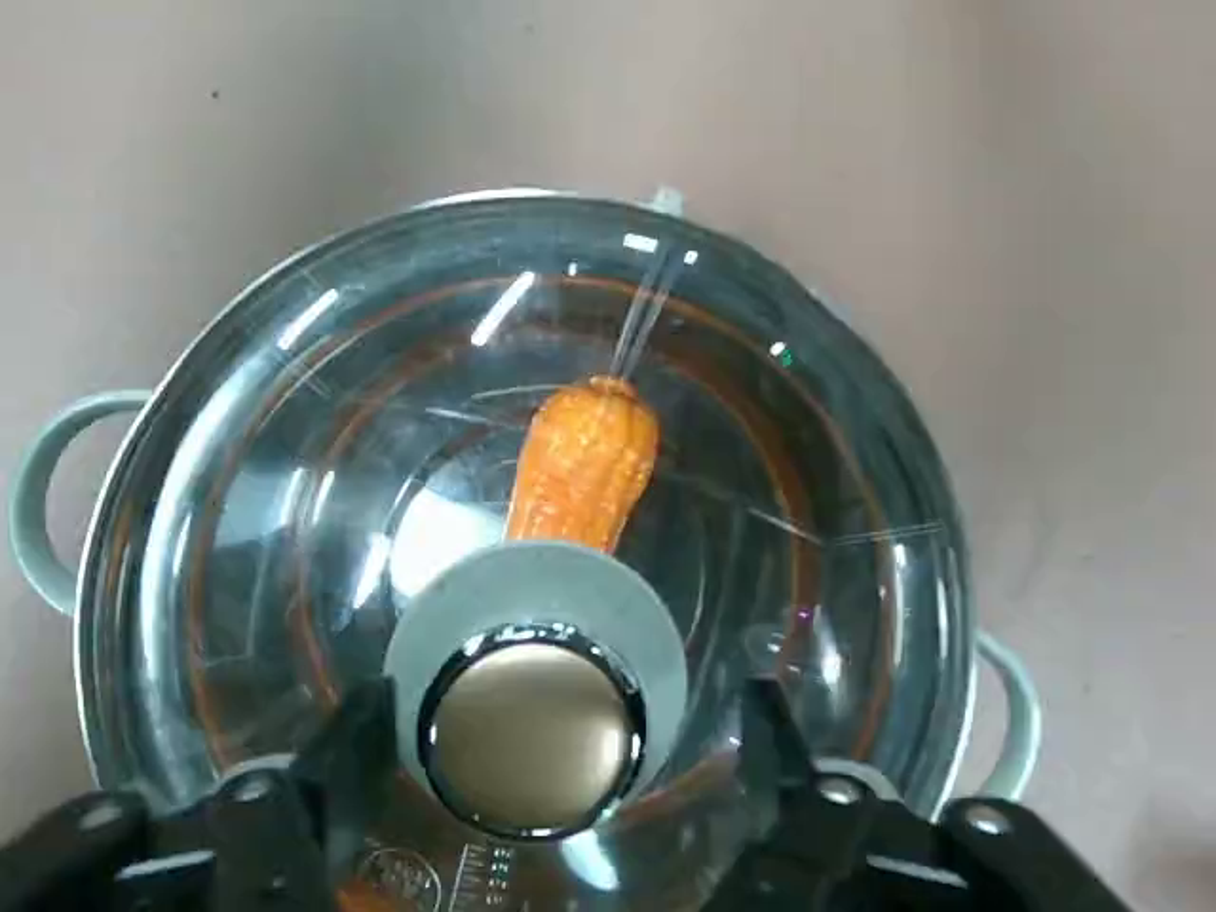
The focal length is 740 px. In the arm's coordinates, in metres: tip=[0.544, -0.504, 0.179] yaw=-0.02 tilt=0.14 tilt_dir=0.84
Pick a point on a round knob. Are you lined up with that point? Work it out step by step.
Round knob: at (529, 732)
Where the gripper would land: (572, 705)
Offset right in the image ~ -0.009 m
Offset up in the image ~ 0.001 m
Image right, in the arm's axes = (cos(yaw), sin(yaw)) = (cos(-0.02), sin(-0.02)) = (1.000, -0.020)
Image up, in the arm's axes = (-sin(yaw), cos(yaw)) = (0.020, 1.000)
Move = offset right * image right + offset up * image up = -0.009 * (1.000, -0.020) + 0.001 * (0.020, 1.000) = (-0.009, 0.001) m
New position = tip + move = (0.544, -0.504) + (-0.009, 0.001) = (0.535, -0.503) m
Distance to move = sqrt((-0.009)**2 + 0.001**2) = 0.009 m
Lined up (within 0.02 m)? 0.009 < 0.02, so yes
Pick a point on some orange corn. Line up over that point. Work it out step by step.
Orange corn: at (580, 466)
Where the gripper would land: (572, 705)
Offset right in the image ~ 0.004 m
Offset up in the image ~ 0.049 m
Image right, in the arm's axes = (cos(yaw), sin(yaw)) = (cos(-0.02), sin(-0.02)) = (1.000, -0.020)
Image up, in the arm's axes = (-sin(yaw), cos(yaw)) = (0.020, 1.000)
Move = offset right * image right + offset up * image up = 0.004 * (1.000, -0.020) + 0.049 * (0.020, 1.000) = (0.005, 0.049) m
New position = tip + move = (0.544, -0.504) + (0.005, 0.049) = (0.549, -0.455) m
Distance to move = sqrt(0.005**2 + 0.049**2) = 0.049 m
Already lined up (within 0.02 m)? 0.049 >= 0.02, so no
